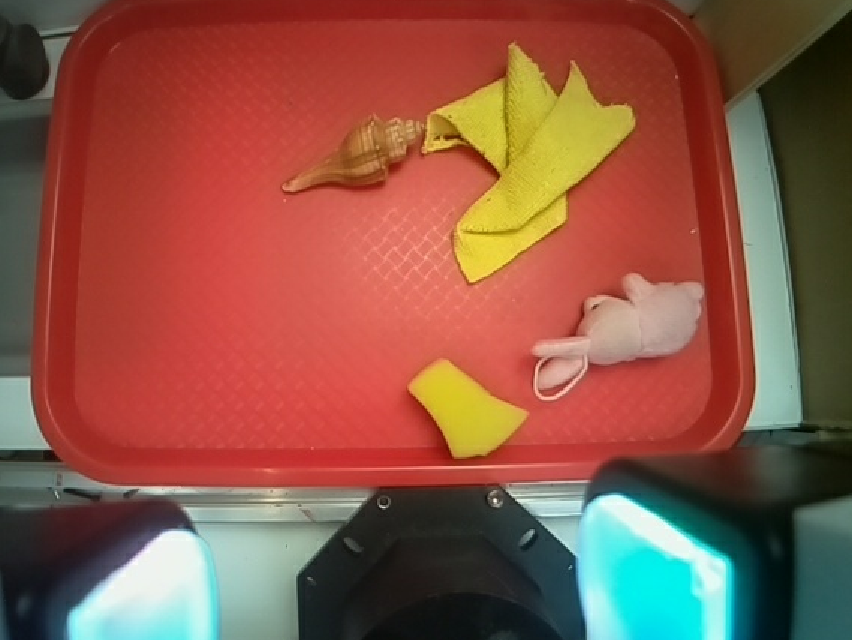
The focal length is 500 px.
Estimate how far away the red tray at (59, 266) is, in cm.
28.6
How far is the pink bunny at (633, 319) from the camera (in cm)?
29.1
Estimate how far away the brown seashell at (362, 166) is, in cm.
27.4
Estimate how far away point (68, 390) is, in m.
0.265
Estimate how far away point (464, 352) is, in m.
0.279
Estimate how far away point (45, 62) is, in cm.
28.6
